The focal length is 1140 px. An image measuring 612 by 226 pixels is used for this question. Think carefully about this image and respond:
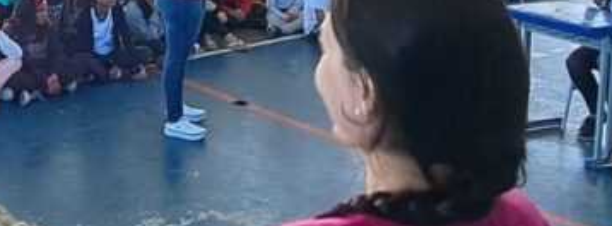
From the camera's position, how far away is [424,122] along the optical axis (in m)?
1.12

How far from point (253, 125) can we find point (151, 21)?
223 centimetres

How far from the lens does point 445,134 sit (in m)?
1.12

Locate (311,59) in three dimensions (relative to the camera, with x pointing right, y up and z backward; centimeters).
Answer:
(5, 40, -857)

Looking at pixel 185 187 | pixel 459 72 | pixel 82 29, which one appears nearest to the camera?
pixel 459 72

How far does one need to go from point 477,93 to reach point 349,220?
0.58 feet

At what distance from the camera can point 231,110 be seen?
6969 mm

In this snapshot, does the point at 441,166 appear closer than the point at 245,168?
Yes

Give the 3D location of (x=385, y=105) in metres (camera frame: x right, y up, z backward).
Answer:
(0.08, 0.01, -1.14)

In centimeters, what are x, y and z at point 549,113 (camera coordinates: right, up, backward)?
(147, -1, -682)

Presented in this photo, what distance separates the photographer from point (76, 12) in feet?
26.0

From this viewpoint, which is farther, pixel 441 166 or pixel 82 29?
pixel 82 29

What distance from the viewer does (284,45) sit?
30.0ft

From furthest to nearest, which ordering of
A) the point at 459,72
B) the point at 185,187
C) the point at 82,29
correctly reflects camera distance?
1. the point at 82,29
2. the point at 185,187
3. the point at 459,72

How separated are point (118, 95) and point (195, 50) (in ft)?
4.99

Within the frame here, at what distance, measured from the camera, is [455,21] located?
43.3 inches

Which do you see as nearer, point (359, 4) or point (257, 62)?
point (359, 4)

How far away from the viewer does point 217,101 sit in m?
7.20

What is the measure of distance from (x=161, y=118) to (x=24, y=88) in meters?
1.04

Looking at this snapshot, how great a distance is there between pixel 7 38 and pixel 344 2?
6.53m

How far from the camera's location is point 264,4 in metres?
9.89

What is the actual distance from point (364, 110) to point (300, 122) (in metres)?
5.50

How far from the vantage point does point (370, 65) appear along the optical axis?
1.13 meters
